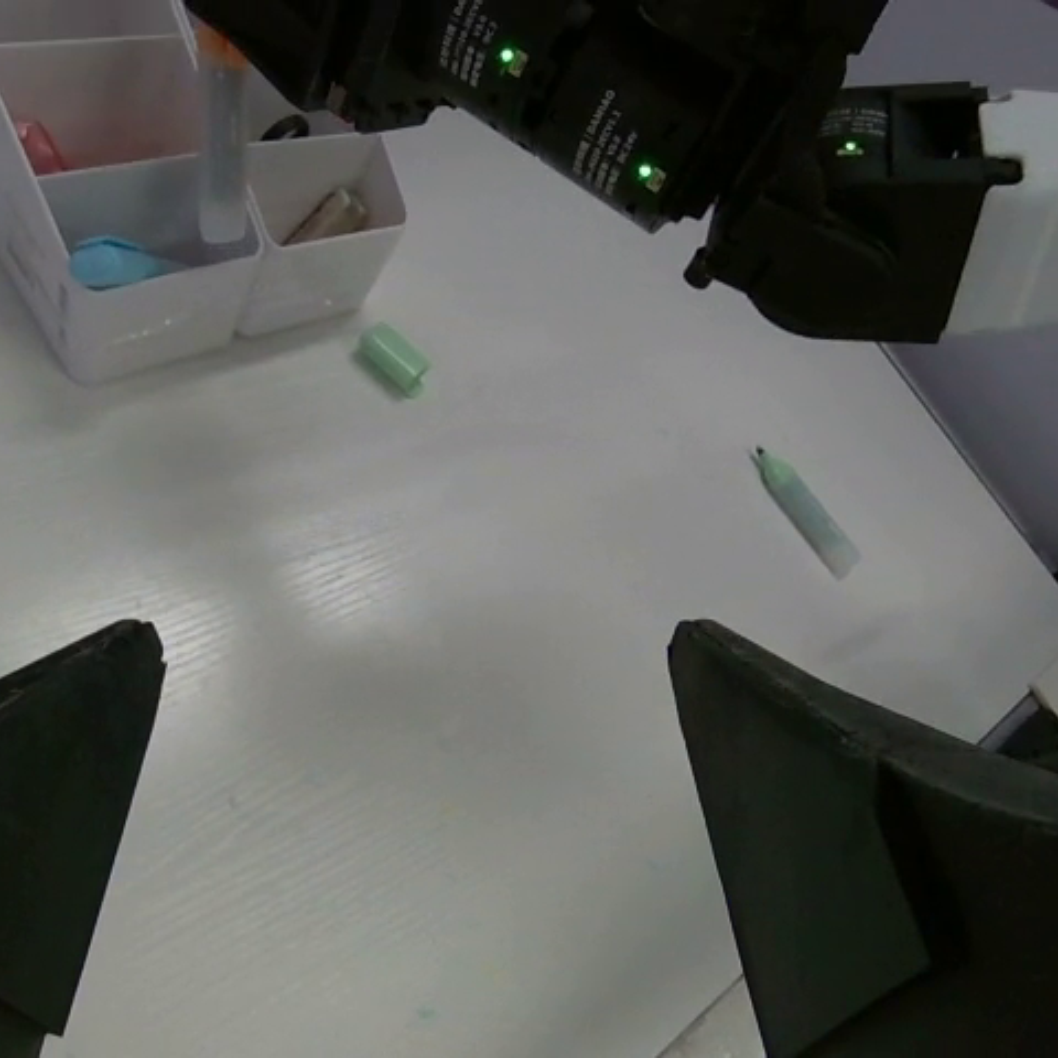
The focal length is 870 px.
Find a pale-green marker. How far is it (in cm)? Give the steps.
Location: (781, 479)
Endpoints: (756, 450), (851, 569)
Apparent size = sqrt((851 - 756)^2 + (569 - 450)^2) = 152 px
Actual size ≈ 10.6 cm
Distance = focal length * actual size / apparent size = 870 * 10.6 / 152 = 60.7 cm
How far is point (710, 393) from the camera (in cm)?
62.5
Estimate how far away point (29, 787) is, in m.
0.105
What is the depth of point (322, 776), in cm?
38.6
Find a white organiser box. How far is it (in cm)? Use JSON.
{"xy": [100, 71], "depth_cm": 38.9}
